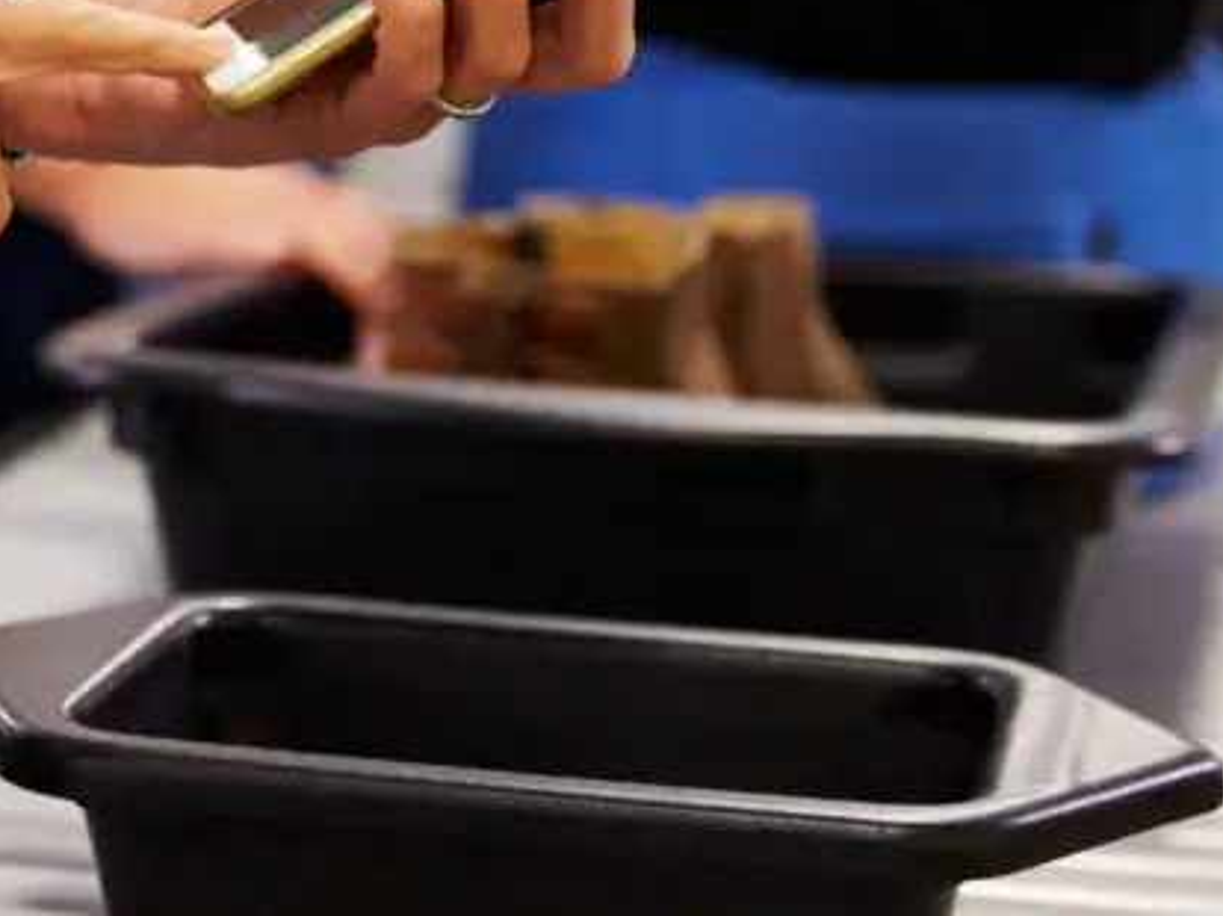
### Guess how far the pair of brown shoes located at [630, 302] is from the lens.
Approx. 148.5 centimetres

